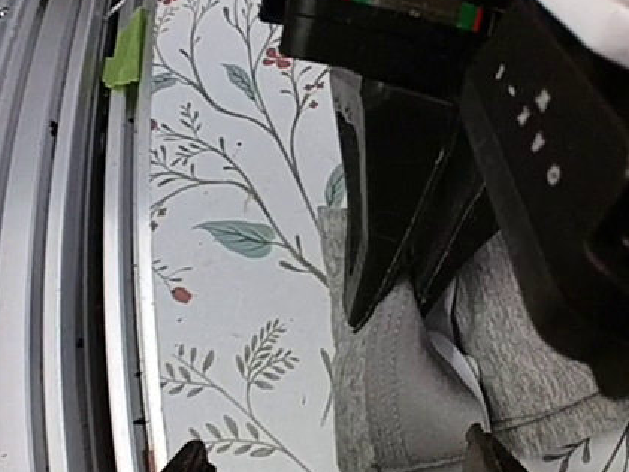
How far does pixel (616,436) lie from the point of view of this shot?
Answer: Roughly 14.6cm
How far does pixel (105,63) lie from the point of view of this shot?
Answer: Roughly 27.1cm
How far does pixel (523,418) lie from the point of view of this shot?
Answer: Roughly 14.0cm
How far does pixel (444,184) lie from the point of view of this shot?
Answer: Roughly 11.8cm
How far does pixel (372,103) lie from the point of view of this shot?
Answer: Roughly 10.2cm
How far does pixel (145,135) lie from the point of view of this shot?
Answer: Roughly 23.5cm
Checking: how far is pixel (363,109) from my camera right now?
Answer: Roughly 10.3cm
